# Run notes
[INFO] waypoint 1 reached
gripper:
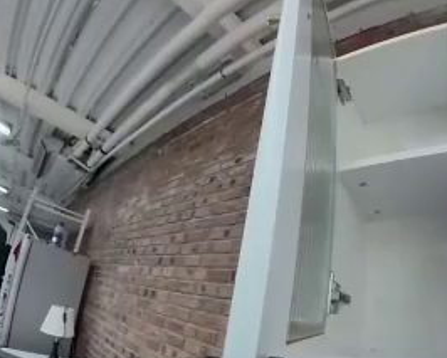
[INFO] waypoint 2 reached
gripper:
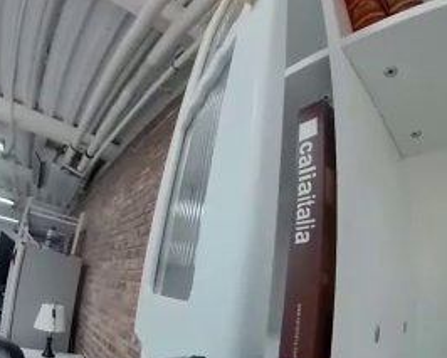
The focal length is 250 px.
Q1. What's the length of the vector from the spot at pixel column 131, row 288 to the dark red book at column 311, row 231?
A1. 1.21 m

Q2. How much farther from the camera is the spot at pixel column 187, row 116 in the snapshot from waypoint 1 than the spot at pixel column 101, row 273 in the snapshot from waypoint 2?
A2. 0.27 m

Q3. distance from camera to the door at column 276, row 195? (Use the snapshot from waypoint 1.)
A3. 0.11 m

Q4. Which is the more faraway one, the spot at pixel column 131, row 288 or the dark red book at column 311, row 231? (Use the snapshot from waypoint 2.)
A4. the spot at pixel column 131, row 288

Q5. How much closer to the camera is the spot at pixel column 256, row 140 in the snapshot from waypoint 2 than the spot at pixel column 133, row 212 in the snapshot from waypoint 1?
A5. 1.71 m

